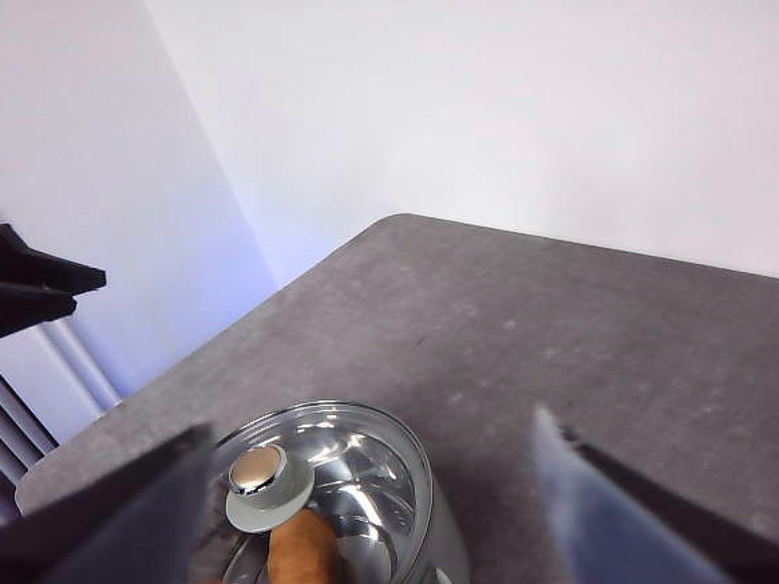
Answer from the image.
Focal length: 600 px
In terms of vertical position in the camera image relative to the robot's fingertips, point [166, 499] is further down.
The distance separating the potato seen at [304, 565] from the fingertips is 14.6 inches.
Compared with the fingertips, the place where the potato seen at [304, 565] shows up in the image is lower.
